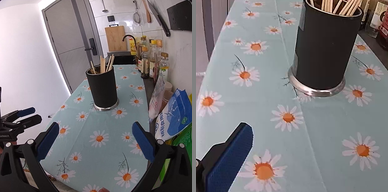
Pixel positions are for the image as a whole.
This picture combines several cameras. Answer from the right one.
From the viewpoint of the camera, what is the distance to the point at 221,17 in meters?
1.265

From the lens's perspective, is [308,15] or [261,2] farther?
[261,2]

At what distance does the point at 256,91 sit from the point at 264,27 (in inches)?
10.30

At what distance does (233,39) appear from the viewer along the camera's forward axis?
47.7 centimetres

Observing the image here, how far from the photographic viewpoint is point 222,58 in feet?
1.372

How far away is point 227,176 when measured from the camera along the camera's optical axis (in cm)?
8.6

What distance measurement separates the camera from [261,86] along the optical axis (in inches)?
14.64

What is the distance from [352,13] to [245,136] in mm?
297

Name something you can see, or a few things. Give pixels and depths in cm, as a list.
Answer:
- tabletop [317,161]: 27.2 cm
- black holder [327,46]: 29.8 cm

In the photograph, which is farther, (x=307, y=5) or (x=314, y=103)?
(x=314, y=103)

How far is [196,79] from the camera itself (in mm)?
1595

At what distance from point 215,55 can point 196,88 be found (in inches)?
50.30

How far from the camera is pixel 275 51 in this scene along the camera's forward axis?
45.8 cm

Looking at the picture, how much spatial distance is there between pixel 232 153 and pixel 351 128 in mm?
261

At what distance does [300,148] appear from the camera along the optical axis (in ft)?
0.939

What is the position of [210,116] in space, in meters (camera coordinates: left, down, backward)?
(0.141, 0.037, -0.309)

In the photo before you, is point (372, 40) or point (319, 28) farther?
point (372, 40)

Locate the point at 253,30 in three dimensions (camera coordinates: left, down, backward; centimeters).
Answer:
(11.5, -17.9, -51.8)
